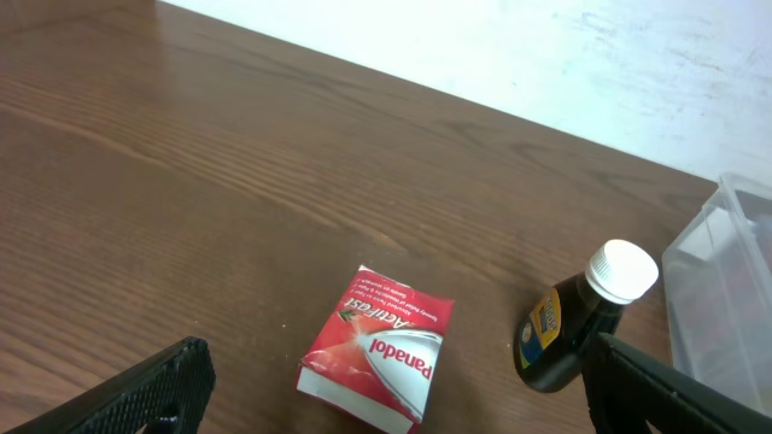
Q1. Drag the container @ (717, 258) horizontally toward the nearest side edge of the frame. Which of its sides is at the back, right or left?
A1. left

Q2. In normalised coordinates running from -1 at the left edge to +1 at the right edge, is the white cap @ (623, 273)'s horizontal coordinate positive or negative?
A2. positive

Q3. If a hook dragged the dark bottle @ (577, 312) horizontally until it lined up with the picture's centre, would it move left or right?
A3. left

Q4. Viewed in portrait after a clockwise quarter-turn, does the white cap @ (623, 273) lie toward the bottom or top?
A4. bottom

